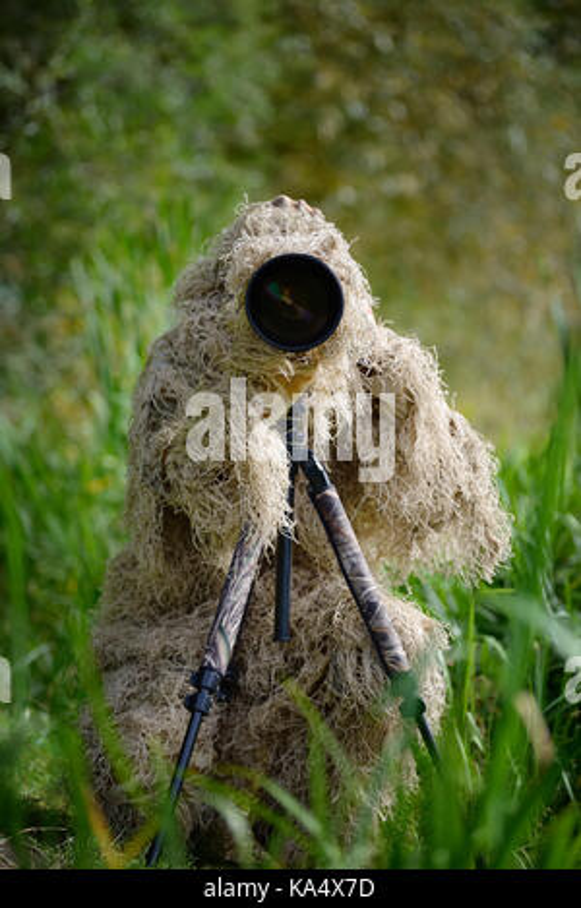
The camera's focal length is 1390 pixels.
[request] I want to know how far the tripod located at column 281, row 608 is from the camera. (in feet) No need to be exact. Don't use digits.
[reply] Seven feet.
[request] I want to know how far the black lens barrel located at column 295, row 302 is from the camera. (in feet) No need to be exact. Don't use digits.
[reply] Six feet.
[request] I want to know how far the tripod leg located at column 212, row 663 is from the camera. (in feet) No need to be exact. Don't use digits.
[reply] Six feet.
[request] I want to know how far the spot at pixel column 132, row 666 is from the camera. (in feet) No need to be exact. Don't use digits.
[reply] Seven feet.
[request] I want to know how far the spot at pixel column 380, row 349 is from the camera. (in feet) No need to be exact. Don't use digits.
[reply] Seven feet.
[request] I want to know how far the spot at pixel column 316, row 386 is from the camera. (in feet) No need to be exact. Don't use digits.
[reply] Seven feet.
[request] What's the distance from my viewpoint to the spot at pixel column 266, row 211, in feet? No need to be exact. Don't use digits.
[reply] Seven feet.
